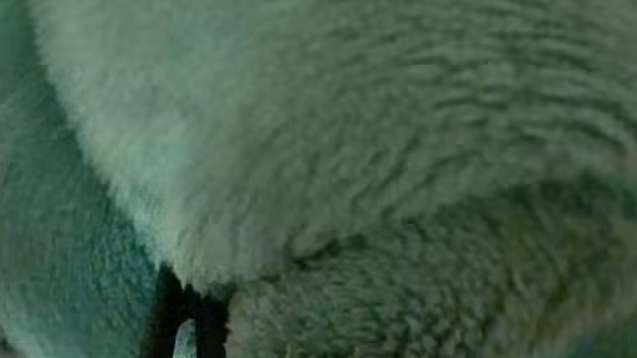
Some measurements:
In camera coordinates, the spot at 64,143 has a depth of 5.3 in.
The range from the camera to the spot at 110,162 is 5.1 in.
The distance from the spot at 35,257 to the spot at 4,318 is 0.5 in.
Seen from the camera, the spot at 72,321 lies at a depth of 5.3 in.
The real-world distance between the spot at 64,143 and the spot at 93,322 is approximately 1.2 in.
